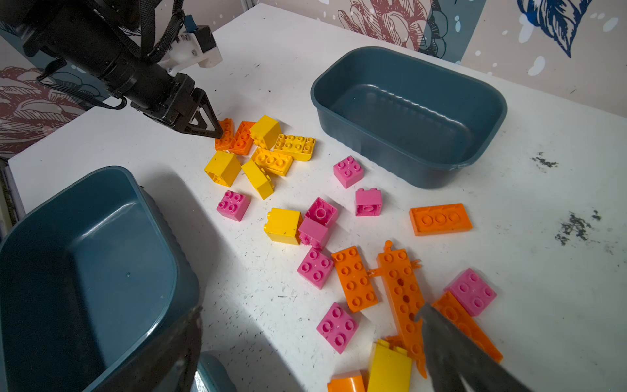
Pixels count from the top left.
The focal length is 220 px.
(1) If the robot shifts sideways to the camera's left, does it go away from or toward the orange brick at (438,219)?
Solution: away from
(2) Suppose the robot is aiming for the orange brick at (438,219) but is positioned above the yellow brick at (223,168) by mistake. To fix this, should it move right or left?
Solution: right
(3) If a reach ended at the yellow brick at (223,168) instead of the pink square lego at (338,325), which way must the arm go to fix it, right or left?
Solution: right
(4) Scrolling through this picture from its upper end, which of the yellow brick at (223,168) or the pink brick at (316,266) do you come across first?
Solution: the yellow brick
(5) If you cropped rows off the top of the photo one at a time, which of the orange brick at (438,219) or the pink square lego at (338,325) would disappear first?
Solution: the orange brick
